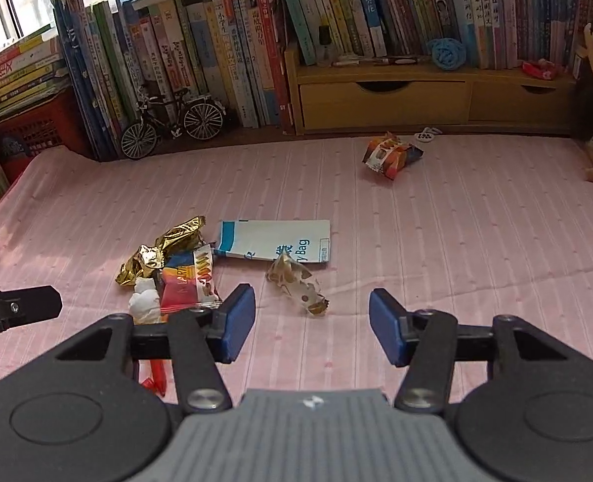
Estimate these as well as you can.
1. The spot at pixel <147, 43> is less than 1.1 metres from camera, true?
Yes
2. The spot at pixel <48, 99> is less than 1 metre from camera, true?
Yes
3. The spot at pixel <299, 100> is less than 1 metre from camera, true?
Yes
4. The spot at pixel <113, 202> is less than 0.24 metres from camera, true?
No
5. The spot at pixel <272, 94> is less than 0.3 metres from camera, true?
No
